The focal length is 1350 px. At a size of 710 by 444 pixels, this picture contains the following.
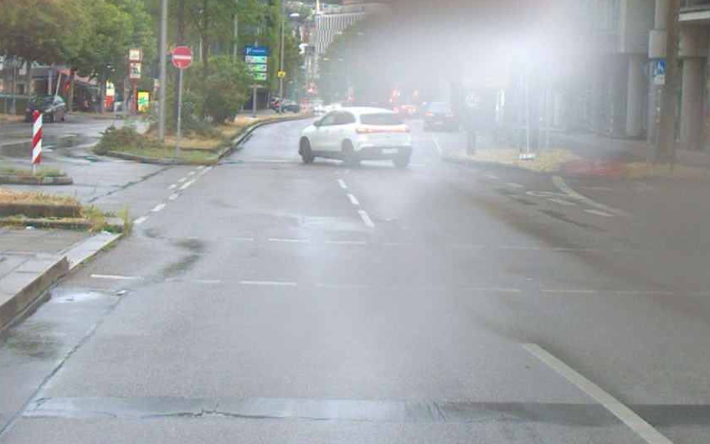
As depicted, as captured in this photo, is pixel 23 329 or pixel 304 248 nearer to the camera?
pixel 23 329

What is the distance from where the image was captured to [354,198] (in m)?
24.9

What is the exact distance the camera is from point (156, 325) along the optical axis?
32.4 ft

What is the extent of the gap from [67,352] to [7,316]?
4.07ft

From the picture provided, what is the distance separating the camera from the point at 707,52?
52824mm

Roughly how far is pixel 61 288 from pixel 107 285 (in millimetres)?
529

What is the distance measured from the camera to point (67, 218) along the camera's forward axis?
16725 mm

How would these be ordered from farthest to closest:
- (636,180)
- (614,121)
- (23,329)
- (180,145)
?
(614,121), (180,145), (636,180), (23,329)

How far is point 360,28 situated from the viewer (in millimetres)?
41771

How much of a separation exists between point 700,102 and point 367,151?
70.1ft

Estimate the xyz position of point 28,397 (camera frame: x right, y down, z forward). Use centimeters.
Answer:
(-178, 91, 745)

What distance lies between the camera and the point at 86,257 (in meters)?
13.8

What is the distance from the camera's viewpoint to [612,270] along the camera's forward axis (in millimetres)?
14294

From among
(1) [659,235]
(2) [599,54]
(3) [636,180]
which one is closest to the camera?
(1) [659,235]

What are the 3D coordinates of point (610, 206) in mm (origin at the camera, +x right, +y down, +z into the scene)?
(4748, -288, 25260)

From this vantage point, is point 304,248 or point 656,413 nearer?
point 656,413

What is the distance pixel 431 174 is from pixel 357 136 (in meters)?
3.57

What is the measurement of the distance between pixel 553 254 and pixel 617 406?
8333mm

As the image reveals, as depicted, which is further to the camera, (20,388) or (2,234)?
(2,234)

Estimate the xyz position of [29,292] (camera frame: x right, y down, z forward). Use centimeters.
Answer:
(-254, 52, 1057)

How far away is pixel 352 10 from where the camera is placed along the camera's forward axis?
137 ft

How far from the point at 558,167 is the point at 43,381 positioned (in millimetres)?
31049

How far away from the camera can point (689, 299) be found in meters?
12.0
